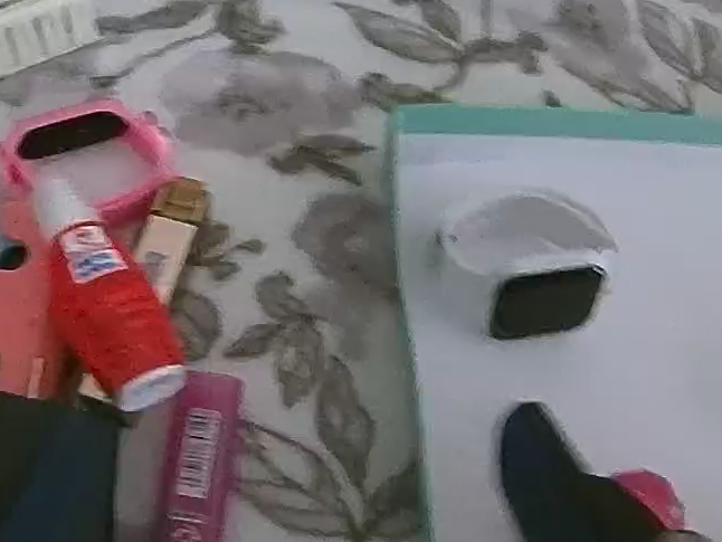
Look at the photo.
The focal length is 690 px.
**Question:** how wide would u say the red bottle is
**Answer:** 0.028 m.

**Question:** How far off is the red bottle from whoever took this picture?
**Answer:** 0.178 m.

